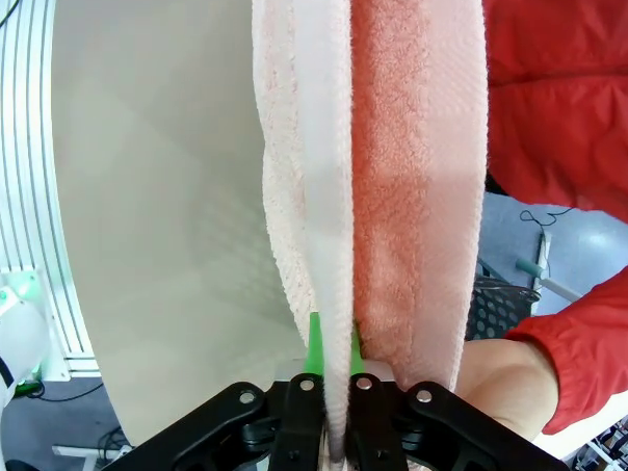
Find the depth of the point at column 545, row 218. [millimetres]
1739 millimetres

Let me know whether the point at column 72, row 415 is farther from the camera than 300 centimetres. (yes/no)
No

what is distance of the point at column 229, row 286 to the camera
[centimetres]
51.0 centimetres

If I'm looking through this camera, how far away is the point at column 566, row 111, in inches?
13.5 inches

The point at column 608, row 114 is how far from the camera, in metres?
0.293 metres

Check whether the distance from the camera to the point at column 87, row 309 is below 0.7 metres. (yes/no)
Yes

